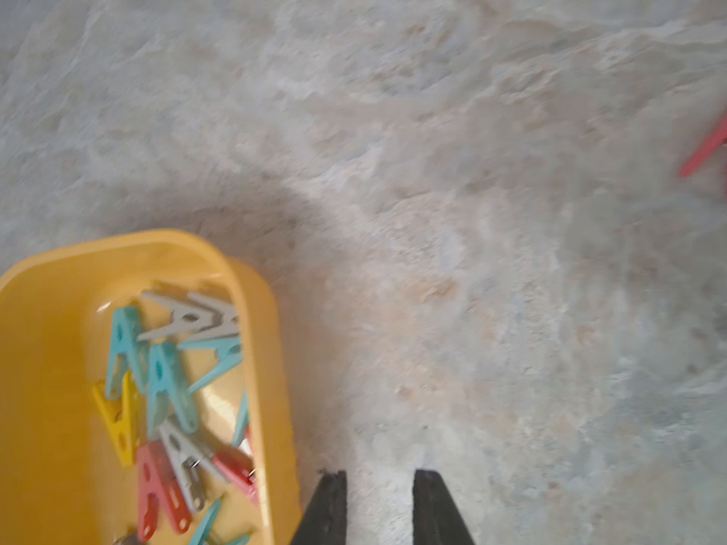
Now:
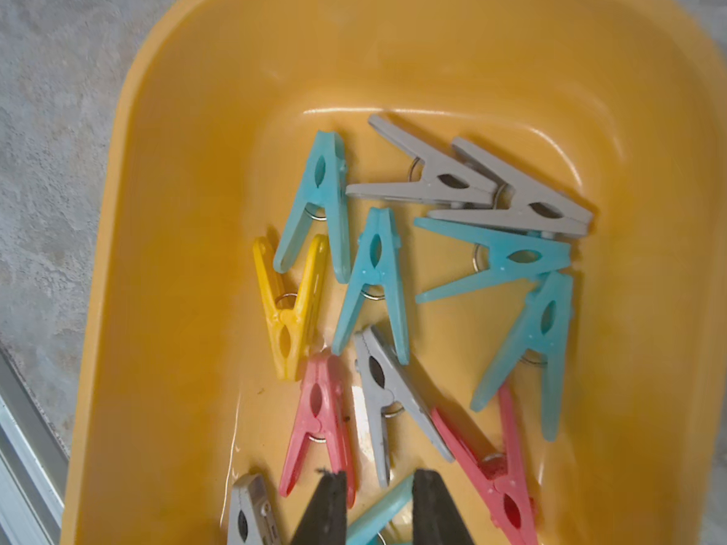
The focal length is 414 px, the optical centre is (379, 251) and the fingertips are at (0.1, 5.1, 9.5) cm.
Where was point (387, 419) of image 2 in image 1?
[193, 468]
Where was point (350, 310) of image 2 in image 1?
[153, 410]
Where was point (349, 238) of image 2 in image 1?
[145, 367]
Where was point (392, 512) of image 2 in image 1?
[207, 525]
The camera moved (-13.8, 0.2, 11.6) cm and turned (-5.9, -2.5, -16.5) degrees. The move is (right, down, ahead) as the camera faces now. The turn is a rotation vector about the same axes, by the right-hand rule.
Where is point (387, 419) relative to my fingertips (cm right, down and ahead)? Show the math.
Same point in image 1: (193, 468)
Lens distortion: small
Without the rotation = (193, 468) rotated by (5.9, 2.5, 16.5) degrees = (176, 359)
Parallax in x = 176 − 387 = -211 px
Pixels from centre = 176 − 379 = -203 px
Depth = (focal length × move right − pixels from centre × move ahead) / parallax = (414 × (-13.8) − (-203) × 11.6) / (-211) = (-5713.2 − (-2354.8)) / (-211) = -3358.4 / (-211) = 15.9 cm
Right of the camera ≈ 0.3 cm
Down from the camera ≈ 6.0 cm
From the fingertips = (right, down, depth) − fingertips = (0.3, 6.0, 15.9) − (0.1, 5.1, 9.5) = (0.2, 0.9, 6.4) cm
Would closing now pinch that exact spot? no
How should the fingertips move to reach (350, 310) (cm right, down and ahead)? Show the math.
Same point in image 1: (153, 410)
Lens distortion: small
Without the rotation = (153, 410) rotated by (5.9, 2.5, 16.5) degrees = (153, 296)
Parallax in x = 153 − 350 = -197 px
Pixels from centre = 153 − 379 = -226 px
Depth = (focal length × move right − pixels from centre × move ahead) / parallax = (414 × (-13.8) − (-226) × 11.6) / (-197) = (-5713.2 − (-2621.6)) / (-197) = -3091.6 / (-197) = 15.7 cm
Right of the camera = (x − centre x) × depth / focal length = (350 − 379) × 15.7 / 414 = -1.1 cm
Down from the camera = (y − centre y) × depth / focal length = (310 − 251) × 15.7 / 414 = 2.2 cm
From the fingertips = (right, down, depth) − fingertips = (-1.1, 2.2, 15.7) − (0.1, 5.1, 9.5) = (-1.2, -2.9, 6.2) cm
Would closing now pinch that exact spot? no
